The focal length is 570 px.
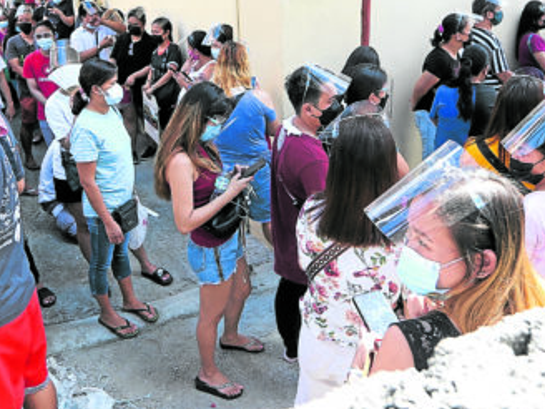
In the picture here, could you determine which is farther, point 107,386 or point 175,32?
point 175,32

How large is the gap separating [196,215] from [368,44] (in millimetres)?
2977

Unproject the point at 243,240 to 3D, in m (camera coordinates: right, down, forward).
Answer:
(-0.18, 0.21, 3.44)

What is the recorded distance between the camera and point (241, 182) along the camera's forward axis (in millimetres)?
2938

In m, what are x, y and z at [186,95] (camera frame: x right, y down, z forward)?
(-0.47, -0.59, 3.01)

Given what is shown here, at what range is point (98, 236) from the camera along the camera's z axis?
361 cm

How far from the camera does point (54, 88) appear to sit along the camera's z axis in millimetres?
5913

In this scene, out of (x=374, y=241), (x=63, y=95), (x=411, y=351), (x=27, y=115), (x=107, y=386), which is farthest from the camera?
(x=27, y=115)

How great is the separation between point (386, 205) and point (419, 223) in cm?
21

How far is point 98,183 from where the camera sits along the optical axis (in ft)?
11.4

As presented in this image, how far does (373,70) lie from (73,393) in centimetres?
285

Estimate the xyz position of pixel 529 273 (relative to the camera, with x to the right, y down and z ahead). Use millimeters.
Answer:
(731, 195, 1773)

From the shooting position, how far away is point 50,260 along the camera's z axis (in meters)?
4.69

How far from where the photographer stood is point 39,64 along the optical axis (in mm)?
6003

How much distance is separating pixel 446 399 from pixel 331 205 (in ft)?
4.85

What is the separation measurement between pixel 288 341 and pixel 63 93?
255 centimetres

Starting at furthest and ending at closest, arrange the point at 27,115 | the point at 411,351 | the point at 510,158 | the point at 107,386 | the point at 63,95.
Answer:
the point at 27,115
the point at 63,95
the point at 107,386
the point at 510,158
the point at 411,351

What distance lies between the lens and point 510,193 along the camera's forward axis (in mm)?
1737

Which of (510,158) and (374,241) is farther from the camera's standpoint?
(510,158)

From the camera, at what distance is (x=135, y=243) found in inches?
158

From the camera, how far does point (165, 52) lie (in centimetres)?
647

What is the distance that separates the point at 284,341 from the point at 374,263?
1351 mm

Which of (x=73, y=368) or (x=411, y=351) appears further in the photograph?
(x=73, y=368)
